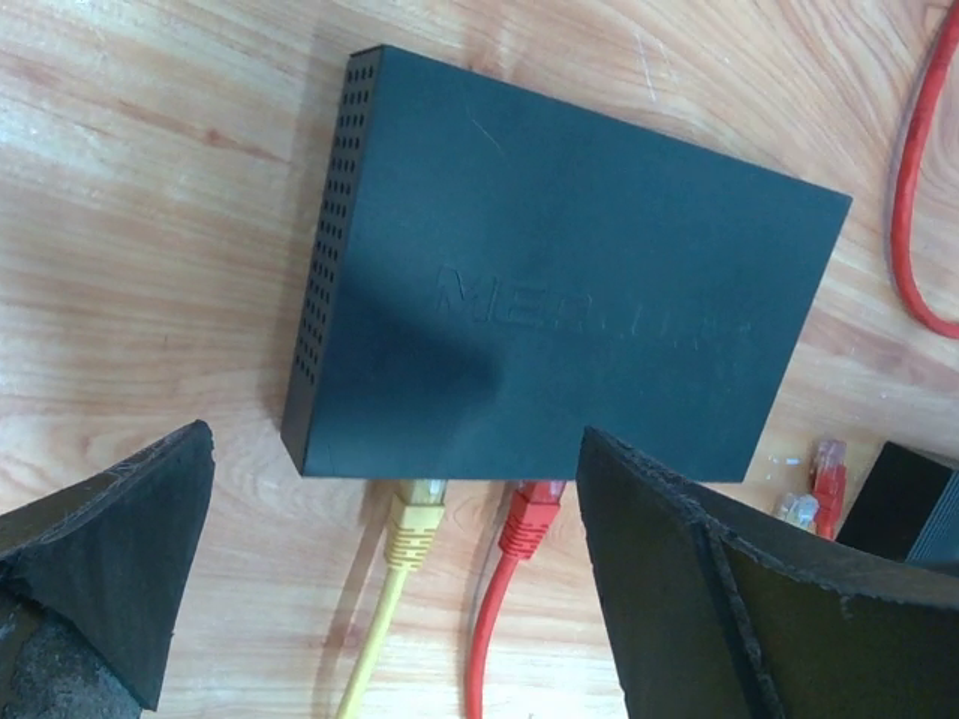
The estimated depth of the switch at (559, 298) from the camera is 169 mm.
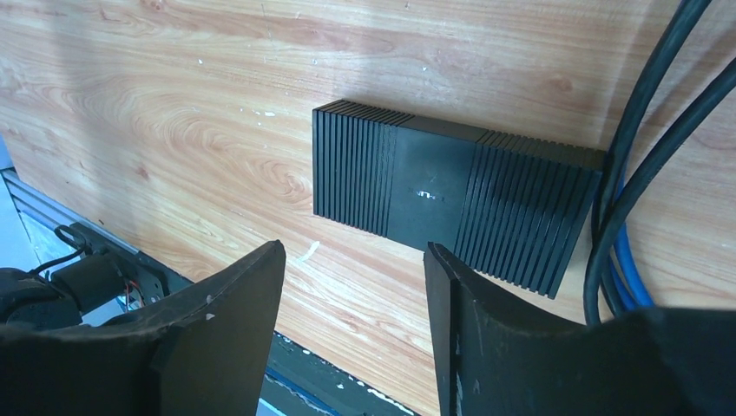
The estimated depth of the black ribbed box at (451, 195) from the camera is 178 mm.
